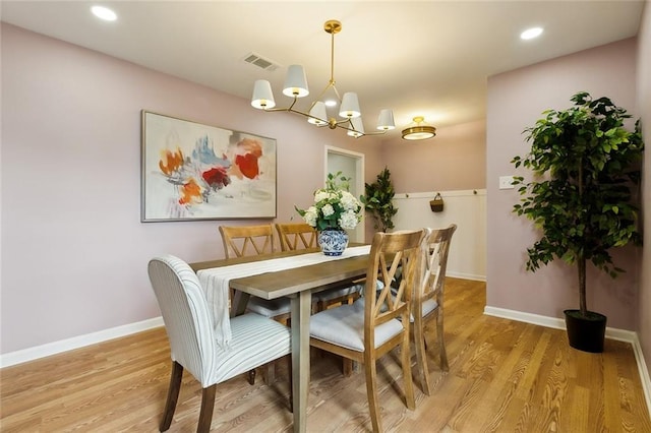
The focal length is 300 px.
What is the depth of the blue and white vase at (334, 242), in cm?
205.9
